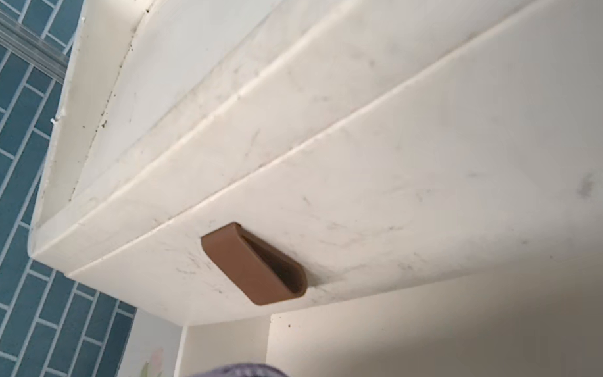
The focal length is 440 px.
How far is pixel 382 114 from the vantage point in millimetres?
101

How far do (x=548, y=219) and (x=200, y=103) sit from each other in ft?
0.29

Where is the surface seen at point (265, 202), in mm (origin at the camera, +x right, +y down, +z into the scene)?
(-11, 4, 130)

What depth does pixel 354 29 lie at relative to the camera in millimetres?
88

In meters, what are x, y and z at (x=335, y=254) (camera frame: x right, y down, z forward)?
(0.010, 0.021, 0.150)

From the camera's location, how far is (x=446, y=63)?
91 millimetres

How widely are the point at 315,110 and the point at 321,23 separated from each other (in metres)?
0.02

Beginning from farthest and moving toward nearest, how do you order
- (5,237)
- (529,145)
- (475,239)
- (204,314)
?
(5,237) → (204,314) → (475,239) → (529,145)

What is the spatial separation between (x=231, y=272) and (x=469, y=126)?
0.09m

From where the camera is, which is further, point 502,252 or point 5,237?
point 5,237

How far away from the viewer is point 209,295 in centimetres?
19.7

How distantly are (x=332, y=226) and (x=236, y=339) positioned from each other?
0.562 ft

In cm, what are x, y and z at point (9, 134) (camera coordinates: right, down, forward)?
(-48.3, -8.6, 66.6)

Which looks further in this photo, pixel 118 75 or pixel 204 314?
pixel 118 75

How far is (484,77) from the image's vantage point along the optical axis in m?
0.09

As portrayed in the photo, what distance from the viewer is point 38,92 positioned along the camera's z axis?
0.72 meters

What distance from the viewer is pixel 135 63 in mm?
257

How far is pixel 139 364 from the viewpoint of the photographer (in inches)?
23.17

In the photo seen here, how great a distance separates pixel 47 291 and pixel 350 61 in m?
0.72

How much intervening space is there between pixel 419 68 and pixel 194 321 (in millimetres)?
191

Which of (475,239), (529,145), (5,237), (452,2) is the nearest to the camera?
(452,2)

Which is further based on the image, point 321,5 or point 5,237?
point 5,237

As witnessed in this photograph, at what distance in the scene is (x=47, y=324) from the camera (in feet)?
2.07
